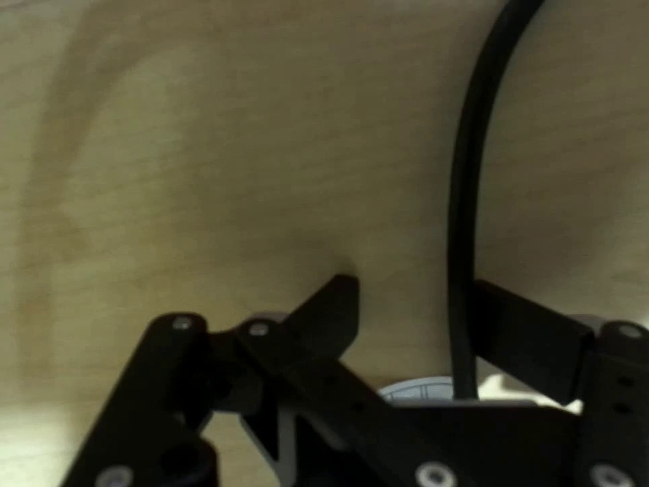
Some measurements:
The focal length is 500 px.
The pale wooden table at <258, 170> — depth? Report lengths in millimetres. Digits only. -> 147
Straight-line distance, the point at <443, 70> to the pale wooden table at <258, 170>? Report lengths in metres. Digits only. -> 0.059
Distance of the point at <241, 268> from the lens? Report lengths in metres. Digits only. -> 0.158
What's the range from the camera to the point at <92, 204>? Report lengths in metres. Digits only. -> 0.152
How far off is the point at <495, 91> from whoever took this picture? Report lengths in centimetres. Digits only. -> 13.5
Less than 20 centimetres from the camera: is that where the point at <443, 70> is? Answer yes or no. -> Yes.
